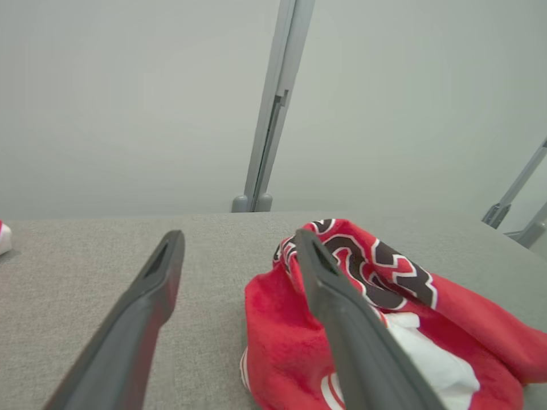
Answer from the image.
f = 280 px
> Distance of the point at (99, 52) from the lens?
Approx. 43.5 cm
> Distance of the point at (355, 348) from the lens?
Approx. 6.4 cm
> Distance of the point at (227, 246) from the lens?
Approx. 33.5 cm
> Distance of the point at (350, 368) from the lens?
Approx. 6.4 cm
